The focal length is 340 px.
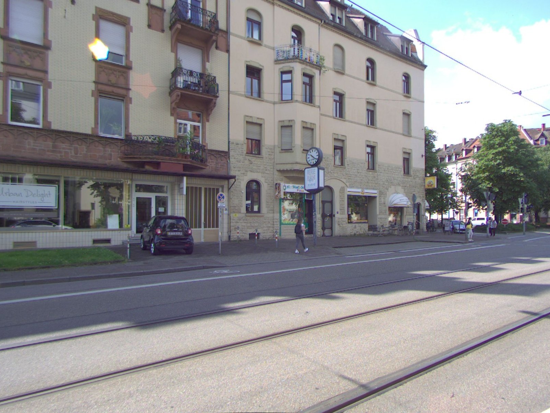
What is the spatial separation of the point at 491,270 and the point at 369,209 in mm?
19207

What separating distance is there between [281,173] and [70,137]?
1216cm

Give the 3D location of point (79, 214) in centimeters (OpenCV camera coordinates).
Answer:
(-1163, 45, 1968)

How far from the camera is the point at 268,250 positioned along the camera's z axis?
15.2 meters

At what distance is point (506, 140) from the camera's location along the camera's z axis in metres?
42.5

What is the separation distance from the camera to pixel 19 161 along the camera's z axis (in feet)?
45.2

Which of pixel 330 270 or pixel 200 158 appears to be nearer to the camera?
pixel 330 270

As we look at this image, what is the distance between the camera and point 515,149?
4306 cm

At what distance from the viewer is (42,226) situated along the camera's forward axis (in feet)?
46.8

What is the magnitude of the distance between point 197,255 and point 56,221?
7178 millimetres

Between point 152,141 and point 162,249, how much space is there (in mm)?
5925

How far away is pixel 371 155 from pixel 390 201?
410 centimetres

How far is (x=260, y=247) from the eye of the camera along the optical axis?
51.9ft

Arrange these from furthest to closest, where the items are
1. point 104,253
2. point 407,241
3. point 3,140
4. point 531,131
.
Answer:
point 531,131 > point 407,241 > point 3,140 > point 104,253

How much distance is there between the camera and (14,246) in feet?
44.3

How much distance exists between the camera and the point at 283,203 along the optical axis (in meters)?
27.0

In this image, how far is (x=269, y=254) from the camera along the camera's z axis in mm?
14356

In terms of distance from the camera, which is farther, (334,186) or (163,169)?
(334,186)

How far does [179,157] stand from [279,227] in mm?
7990

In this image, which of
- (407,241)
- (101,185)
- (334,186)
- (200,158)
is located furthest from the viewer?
(334,186)

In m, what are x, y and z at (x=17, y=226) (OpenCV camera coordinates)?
(-10.81, 0.81, 13.74)

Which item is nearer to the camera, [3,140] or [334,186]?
[3,140]

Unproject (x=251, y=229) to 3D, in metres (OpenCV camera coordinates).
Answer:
(-1.48, 1.35, 20.78)
